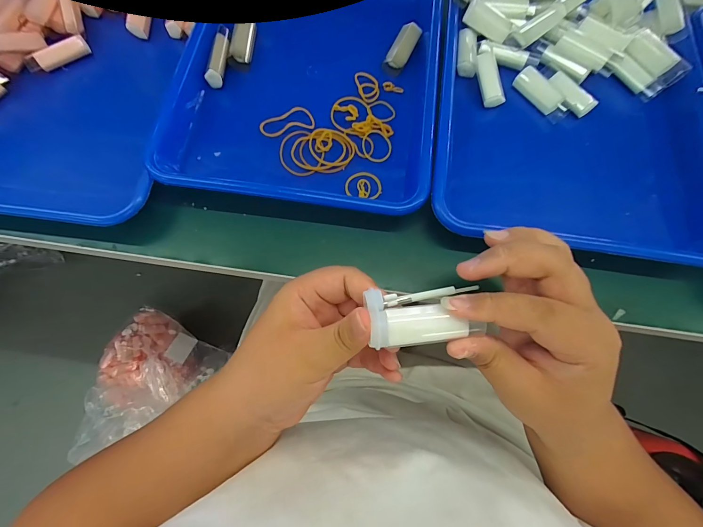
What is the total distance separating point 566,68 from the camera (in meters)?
0.32

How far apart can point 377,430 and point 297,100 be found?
0.32 metres

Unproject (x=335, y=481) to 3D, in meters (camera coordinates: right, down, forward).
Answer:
(-0.011, 0.143, 0.214)

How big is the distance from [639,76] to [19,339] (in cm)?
168.8

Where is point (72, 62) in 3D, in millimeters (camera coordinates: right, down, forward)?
(-294, -212, 344)

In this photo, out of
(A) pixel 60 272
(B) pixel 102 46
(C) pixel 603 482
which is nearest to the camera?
(C) pixel 603 482

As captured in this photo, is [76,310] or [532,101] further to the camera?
[76,310]

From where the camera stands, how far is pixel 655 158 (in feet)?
1.03

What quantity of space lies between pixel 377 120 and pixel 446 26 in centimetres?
12.2

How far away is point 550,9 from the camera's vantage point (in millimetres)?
330

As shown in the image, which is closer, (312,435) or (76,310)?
(312,435)

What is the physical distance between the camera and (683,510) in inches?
10.43

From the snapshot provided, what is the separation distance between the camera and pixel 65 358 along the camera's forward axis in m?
1.17

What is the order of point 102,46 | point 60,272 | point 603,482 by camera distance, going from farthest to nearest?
point 60,272 > point 102,46 > point 603,482

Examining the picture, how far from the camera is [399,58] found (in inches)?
13.20

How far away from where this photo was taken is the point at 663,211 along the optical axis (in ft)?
0.97

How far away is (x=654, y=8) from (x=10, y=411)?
6.085ft

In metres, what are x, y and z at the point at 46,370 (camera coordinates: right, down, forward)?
(-1.079, 0.377, 1.157)

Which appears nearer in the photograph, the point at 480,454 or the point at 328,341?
the point at 328,341

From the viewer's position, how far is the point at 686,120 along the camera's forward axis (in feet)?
1.02

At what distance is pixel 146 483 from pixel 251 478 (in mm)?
75

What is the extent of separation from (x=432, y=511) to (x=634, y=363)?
5.541 feet

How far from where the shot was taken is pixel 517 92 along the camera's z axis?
0.33m
